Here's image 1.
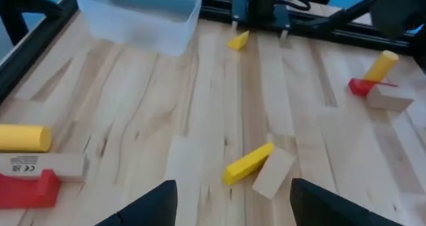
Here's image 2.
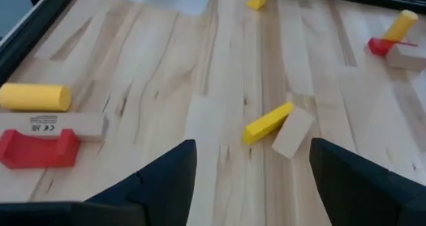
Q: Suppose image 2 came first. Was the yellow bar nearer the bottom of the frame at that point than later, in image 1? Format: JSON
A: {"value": "no"}
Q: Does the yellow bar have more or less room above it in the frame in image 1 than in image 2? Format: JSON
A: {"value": "more"}
